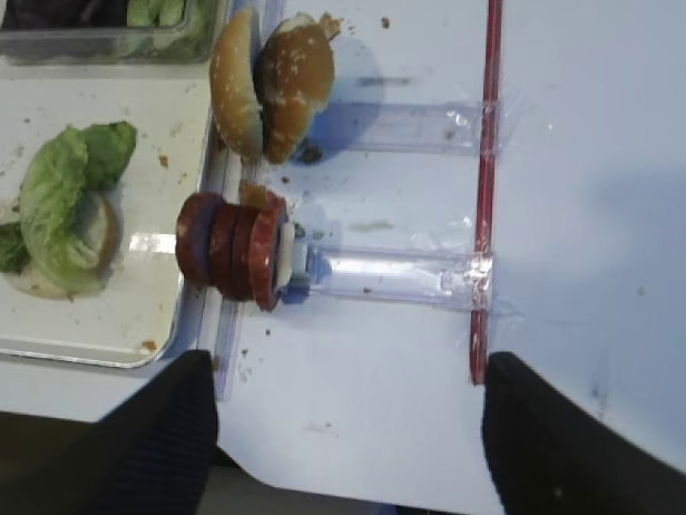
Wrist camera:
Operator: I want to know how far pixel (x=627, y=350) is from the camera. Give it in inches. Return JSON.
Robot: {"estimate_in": 13.0}
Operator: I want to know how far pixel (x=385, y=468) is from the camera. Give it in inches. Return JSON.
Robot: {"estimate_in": 13.3}
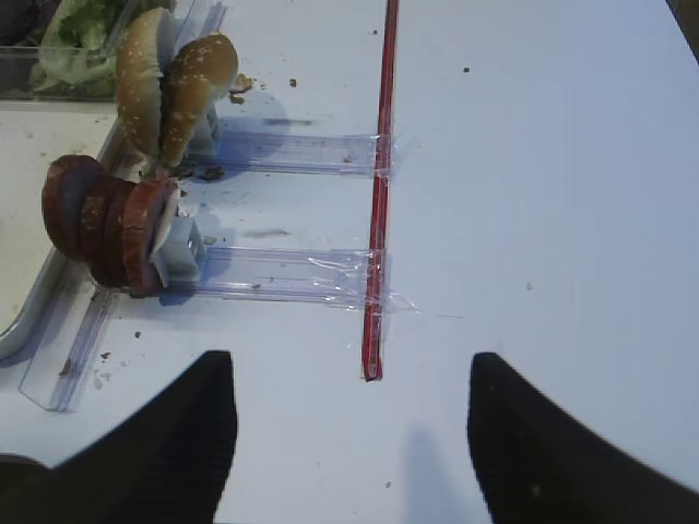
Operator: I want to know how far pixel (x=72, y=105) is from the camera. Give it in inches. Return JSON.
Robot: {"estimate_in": 17.0}
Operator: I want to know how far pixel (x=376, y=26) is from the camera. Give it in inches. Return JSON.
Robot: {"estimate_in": 19.7}
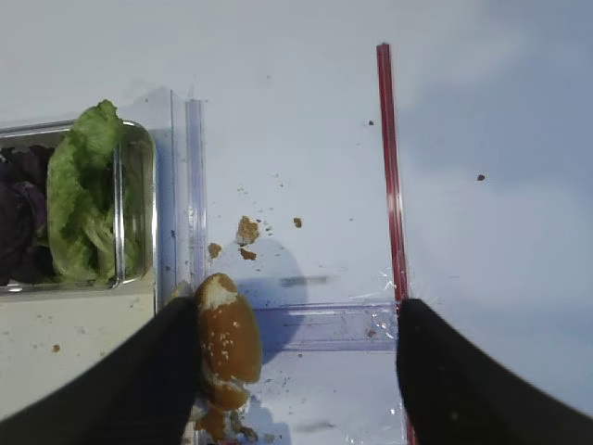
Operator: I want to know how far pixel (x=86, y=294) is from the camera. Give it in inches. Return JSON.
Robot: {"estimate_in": 15.5}
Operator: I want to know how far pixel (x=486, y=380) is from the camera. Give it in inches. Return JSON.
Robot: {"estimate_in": 3.1}
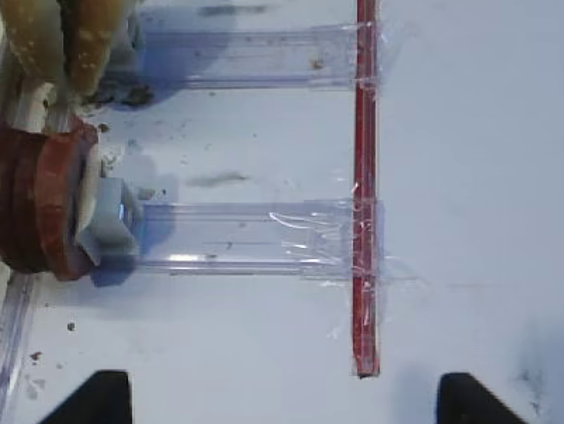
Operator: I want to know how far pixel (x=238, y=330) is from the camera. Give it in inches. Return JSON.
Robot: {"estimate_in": 12.4}
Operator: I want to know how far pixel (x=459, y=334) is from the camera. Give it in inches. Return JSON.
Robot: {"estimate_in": 12.0}
